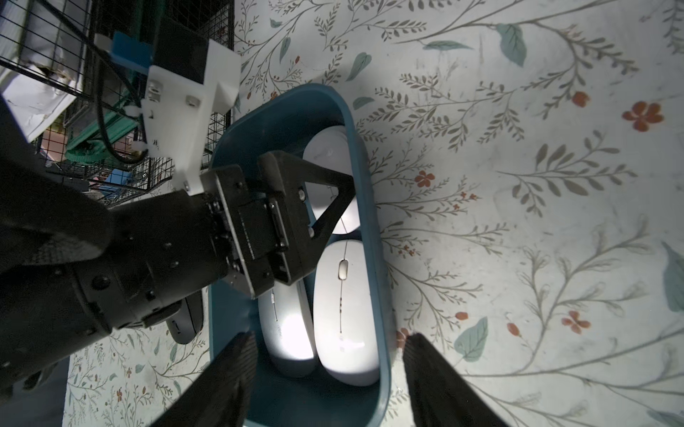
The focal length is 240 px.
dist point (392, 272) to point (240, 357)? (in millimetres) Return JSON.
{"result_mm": 151}

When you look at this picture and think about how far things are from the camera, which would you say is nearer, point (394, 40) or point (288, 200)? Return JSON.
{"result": "point (288, 200)"}

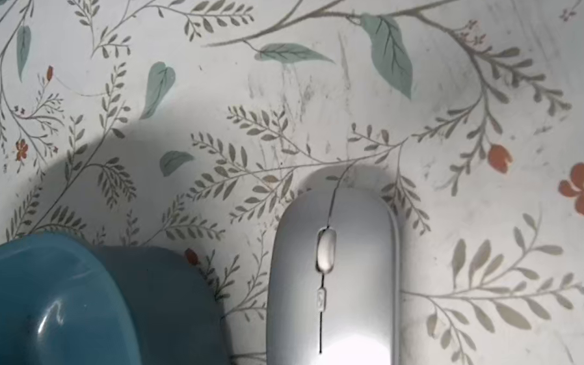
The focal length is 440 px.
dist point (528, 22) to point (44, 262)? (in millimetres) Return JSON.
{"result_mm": 240}

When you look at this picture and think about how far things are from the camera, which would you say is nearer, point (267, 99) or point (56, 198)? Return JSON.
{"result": "point (267, 99)"}

